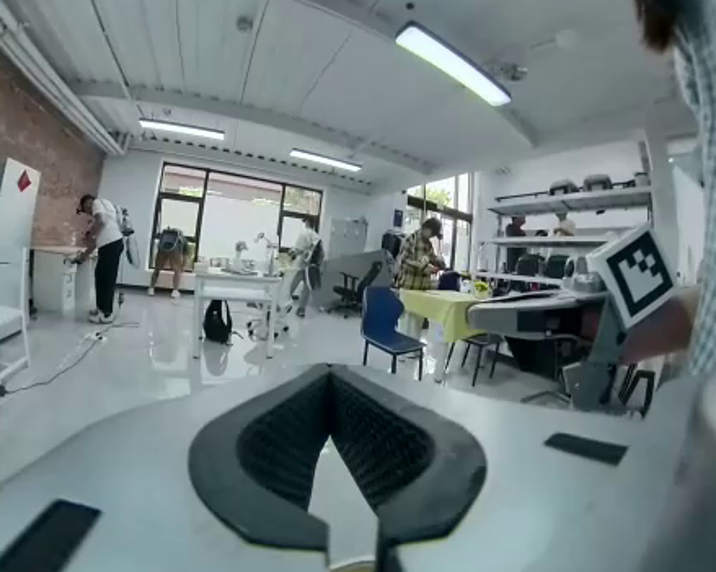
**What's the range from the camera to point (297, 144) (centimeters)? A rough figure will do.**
356 centimeters

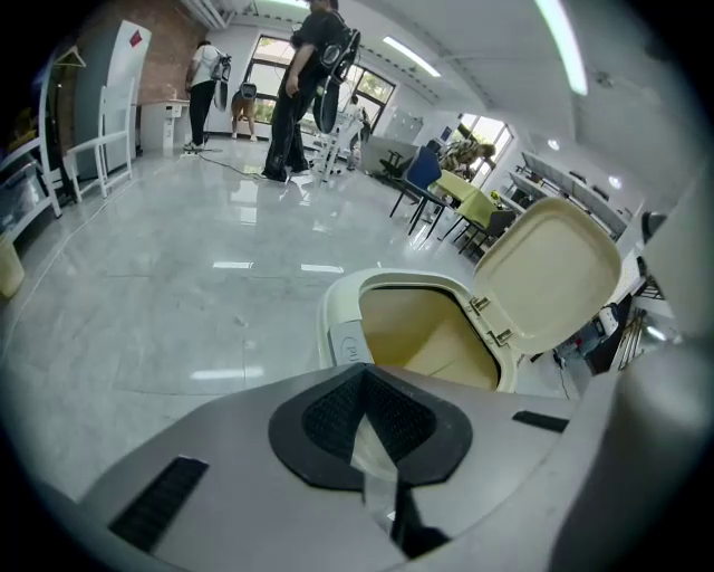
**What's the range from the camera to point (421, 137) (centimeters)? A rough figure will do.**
370 centimeters

